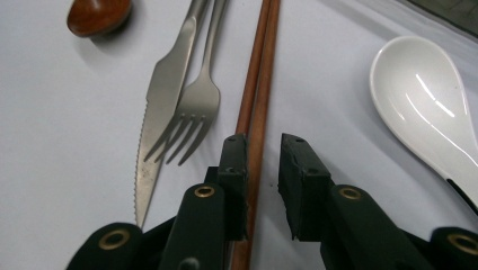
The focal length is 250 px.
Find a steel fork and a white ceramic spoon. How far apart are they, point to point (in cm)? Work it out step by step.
Steel fork: pixel (198, 104), depth ≈ 13.7 cm
White ceramic spoon: pixel (425, 96), depth ≈ 11.7 cm
Gap across the image ≈ 11.2 cm
Depth gap = 13.7 - 11.7 = 2.0 cm
Straight-line distance = sqrt(gap across the image^2 + depth gap^2) = sqrt(11.2^2 + 2.0^2) = 11.4 cm
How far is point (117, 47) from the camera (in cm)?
16.2
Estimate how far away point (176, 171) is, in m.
0.12
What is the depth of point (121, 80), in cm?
15.1
